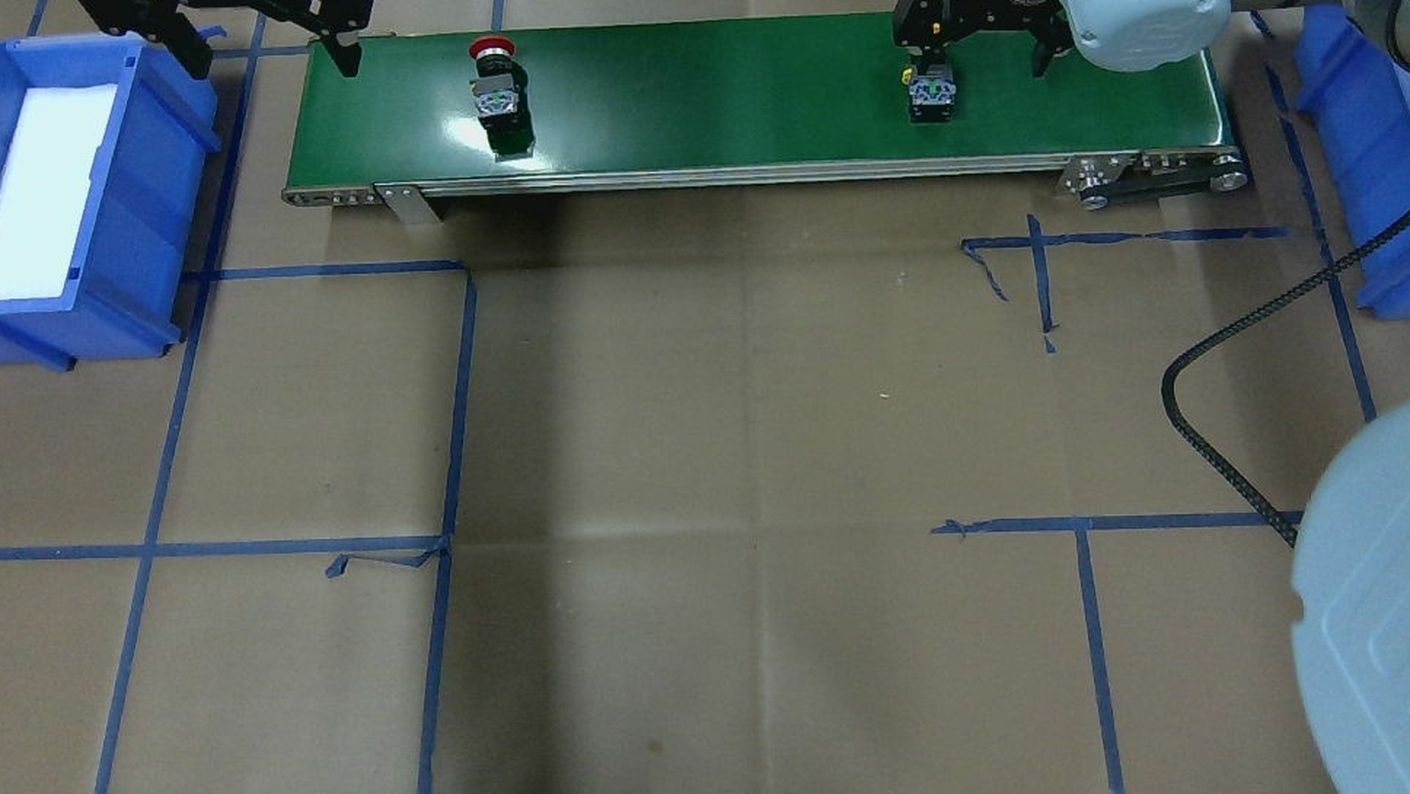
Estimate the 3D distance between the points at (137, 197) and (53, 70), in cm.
21.9
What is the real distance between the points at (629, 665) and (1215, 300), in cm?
55.4
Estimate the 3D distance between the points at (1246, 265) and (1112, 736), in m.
0.398
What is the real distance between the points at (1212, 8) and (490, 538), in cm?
62.0
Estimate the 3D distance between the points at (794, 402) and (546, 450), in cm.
20.5
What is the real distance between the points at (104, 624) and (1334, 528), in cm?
85.1
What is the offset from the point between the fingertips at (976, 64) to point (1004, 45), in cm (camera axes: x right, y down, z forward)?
3.8, -2.8, 5.8
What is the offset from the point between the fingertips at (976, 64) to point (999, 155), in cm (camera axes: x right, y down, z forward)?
2.5, 6.9, 2.4
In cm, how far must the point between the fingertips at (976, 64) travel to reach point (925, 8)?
10.7
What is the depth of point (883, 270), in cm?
87.2
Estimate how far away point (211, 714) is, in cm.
75.1
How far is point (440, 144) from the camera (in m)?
0.867
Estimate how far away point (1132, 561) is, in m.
0.764
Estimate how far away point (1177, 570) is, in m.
0.758
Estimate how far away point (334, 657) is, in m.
0.767
